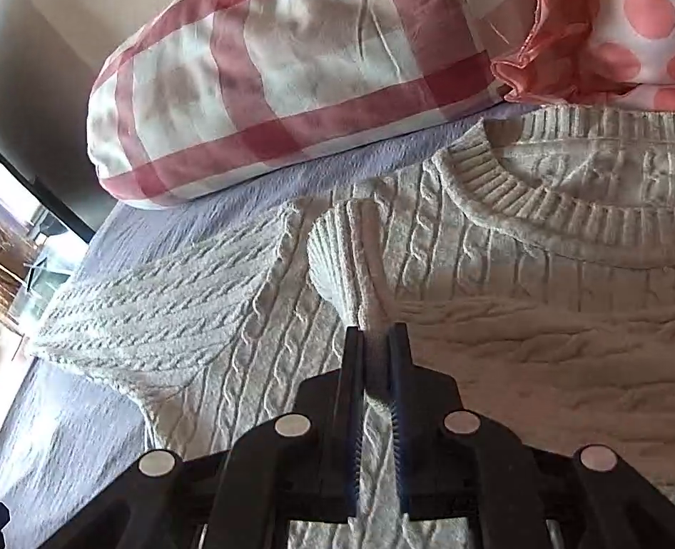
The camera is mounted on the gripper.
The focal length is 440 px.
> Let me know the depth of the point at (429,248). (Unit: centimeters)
Maybe 20.5 cm.
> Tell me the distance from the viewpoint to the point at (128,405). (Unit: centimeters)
I'd say 28.3 cm.
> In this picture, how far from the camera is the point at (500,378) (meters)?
About 0.139 m from the camera.
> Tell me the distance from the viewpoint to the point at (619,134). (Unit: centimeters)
About 17.2 cm from the camera.
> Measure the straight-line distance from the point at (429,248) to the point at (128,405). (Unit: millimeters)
It's about 235 mm.
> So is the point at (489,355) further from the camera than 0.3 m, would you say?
no
